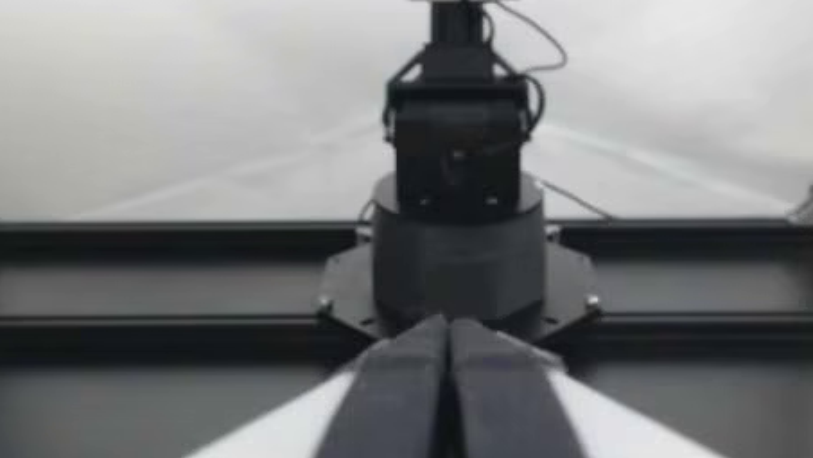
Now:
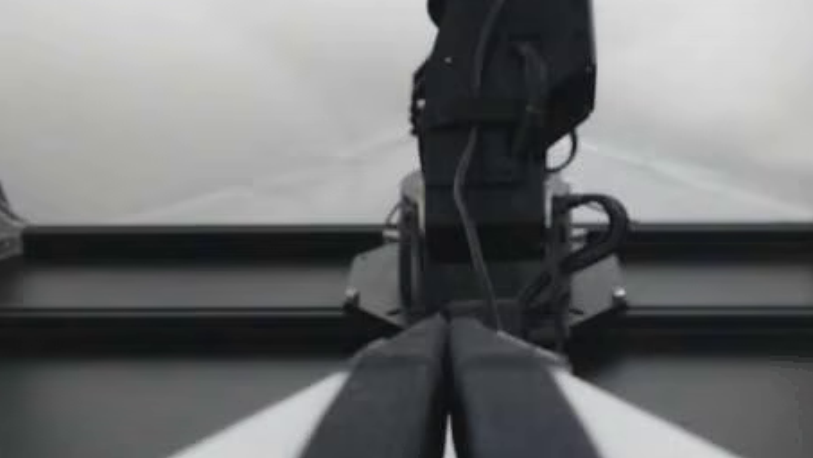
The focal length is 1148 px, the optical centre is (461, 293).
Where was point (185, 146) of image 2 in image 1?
[155, 139]
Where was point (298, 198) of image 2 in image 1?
[271, 189]
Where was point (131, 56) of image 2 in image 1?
[98, 49]
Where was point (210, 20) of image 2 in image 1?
[179, 12]
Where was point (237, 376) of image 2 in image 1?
[211, 387]
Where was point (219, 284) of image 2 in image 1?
[192, 285]
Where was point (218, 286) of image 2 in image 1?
[190, 287]
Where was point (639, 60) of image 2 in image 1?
[614, 52]
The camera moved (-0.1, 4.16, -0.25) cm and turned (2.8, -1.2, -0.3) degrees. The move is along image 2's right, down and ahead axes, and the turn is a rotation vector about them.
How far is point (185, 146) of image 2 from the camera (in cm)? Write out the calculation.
In image 1: (155, 139)
Lens distortion: small
Without the rotation = (155, 139) rotated by (-2.8, 1.2, 0.3) degrees = (183, 195)
Parallax in y = 195 − 146 = 49 px
Pixels from centre = 195 − 293 = -98 px
Depth = (focal length × move down − pixels from centre × move ahead) / parallax = (1148 × 4.16 − (-98) × (-0.25)) / 49 = (4775.68 − 24.5) / 49 = 4751.18 / 49 = 97.0 cm
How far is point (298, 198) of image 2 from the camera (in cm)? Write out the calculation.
In image 1: (271, 189)
Lens distortion: small
Without the rotation = (271, 189) rotated by (-2.8, 1.2, 0.3) degrees = (297, 245)
Parallax in y = 245 − 198 = 47 px
Pixels from centre = 245 − 293 = -48 px
Depth = (focal length × move down − pixels from centre × move ahead) / parallax = (1148 × 4.16 − (-48) × (-0.25)) / 47 = (4775.68 − 12) / 47 = 4763.68 / 47 = 101.4 cm
